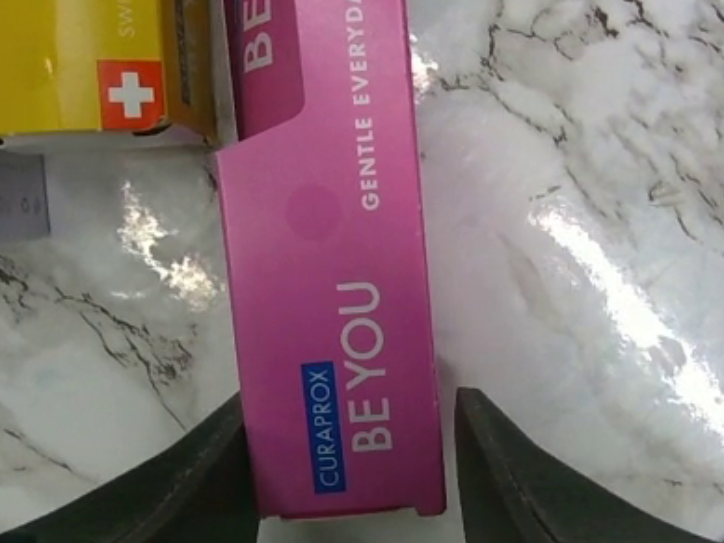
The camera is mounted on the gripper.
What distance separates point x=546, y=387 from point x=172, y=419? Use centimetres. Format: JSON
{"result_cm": 8.1}
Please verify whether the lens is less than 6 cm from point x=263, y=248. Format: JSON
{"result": false}
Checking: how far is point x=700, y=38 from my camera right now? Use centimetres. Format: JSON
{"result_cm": 14.7}
